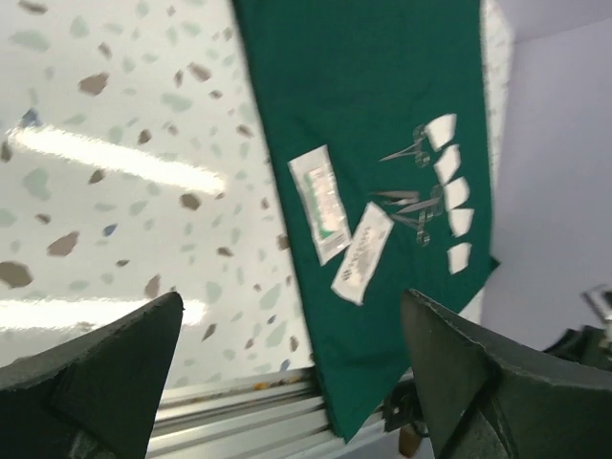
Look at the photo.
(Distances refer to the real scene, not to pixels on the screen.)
d(pixel (159,169), pixel (217,76)):
0.10 m.
distance camera to pixel (113,318):
0.29 m.
pixel (207,354) / pixel (198,426) distance:
0.07 m.
depth at pixel (99,76):
0.27 m.
lens-to-pixel (198,426) distance:
0.35 m.
farther object (pixel (129,320) | pixel (217,76)):
Pixel (217,76).
pixel (159,169) depth (from camera):
0.31 m.
camera-to-pixel (207,354) distance:
0.35 m.
